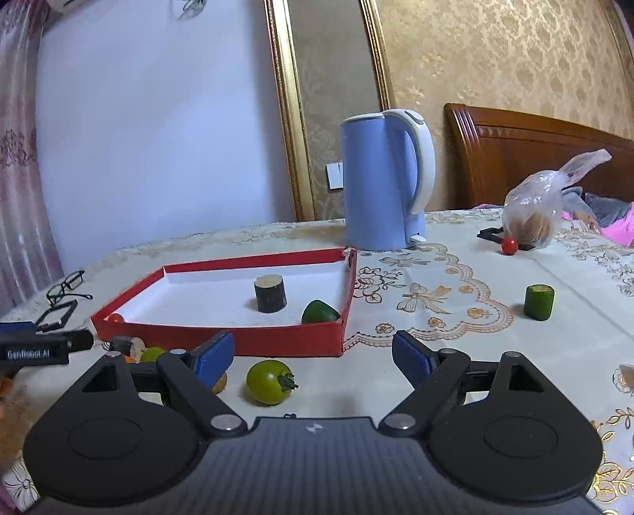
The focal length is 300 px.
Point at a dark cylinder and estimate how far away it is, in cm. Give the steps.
Pixel: (269, 287)
Edges: (267, 275), (273, 312)
Size in pixels = sqrt((273 - 267)^2 + (312 - 275)^2) = 37 px
True size ≈ 4.4 cm
Distance = focal length * true size / size in pixels = 300 * 4.4 / 37 = 35.7 cm
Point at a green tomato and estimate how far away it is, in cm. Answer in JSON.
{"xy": [269, 378], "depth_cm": 19.6}
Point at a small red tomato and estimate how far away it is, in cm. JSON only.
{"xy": [509, 244], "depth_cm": 38.3}
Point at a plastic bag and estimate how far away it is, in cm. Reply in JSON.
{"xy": [531, 215], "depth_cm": 36.2}
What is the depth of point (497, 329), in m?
0.236
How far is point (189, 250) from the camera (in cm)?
68.6
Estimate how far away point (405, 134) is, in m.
0.436
